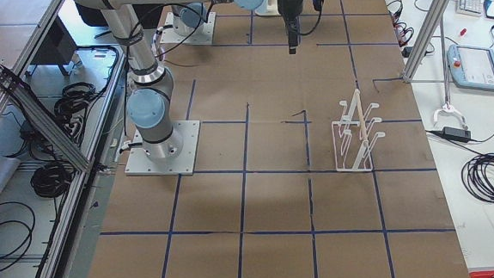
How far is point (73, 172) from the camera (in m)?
1.953
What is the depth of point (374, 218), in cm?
108.4
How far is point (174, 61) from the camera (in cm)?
145.3
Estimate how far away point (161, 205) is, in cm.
111.6
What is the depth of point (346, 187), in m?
1.146
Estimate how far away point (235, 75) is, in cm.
143.7
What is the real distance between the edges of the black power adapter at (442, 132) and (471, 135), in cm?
11.7
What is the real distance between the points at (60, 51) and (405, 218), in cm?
248.0
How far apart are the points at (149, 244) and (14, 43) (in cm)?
129.6
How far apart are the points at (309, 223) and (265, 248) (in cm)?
17.4
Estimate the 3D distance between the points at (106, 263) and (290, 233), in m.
0.598
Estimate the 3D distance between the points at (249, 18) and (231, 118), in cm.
68.0
